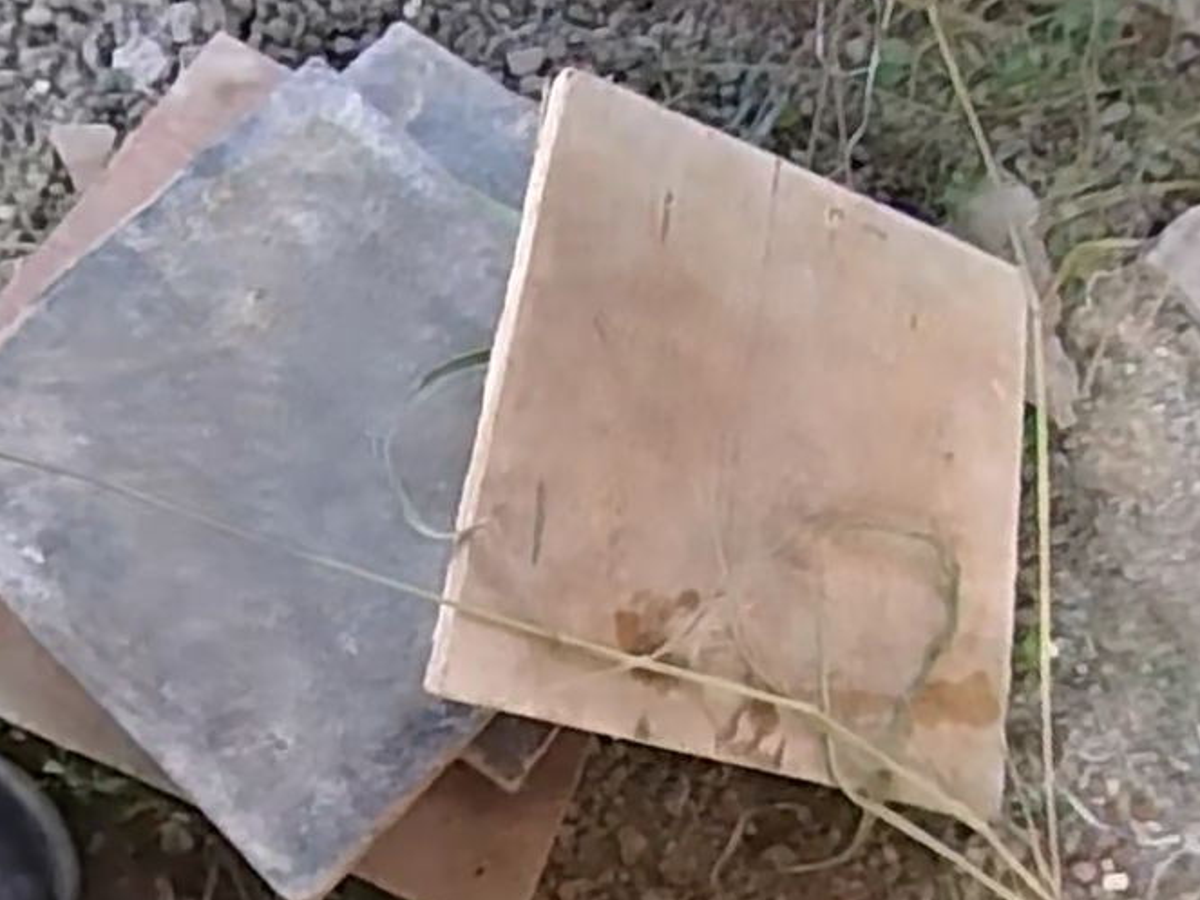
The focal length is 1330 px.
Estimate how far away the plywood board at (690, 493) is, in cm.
52.2
